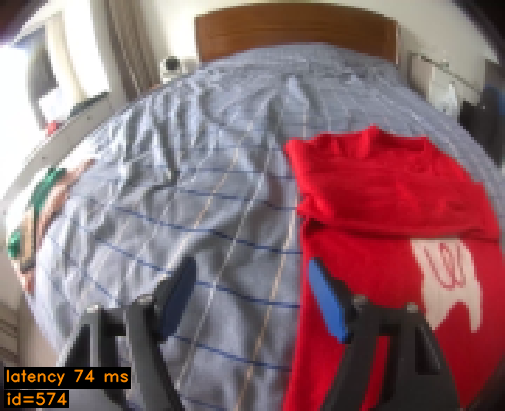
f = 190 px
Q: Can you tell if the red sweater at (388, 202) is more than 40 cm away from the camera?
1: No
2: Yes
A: 1
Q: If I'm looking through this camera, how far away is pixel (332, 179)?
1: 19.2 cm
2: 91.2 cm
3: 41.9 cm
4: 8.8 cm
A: 1
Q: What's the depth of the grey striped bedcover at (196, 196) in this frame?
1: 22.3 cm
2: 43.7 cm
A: 1
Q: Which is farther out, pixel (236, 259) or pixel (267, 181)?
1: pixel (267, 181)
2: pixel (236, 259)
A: 1
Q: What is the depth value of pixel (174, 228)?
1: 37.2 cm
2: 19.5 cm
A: 2
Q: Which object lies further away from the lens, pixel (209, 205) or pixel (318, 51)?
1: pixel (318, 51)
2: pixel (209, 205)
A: 1
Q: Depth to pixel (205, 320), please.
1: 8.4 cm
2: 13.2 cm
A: 2
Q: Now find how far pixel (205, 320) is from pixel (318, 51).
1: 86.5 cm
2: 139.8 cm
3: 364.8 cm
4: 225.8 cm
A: 2
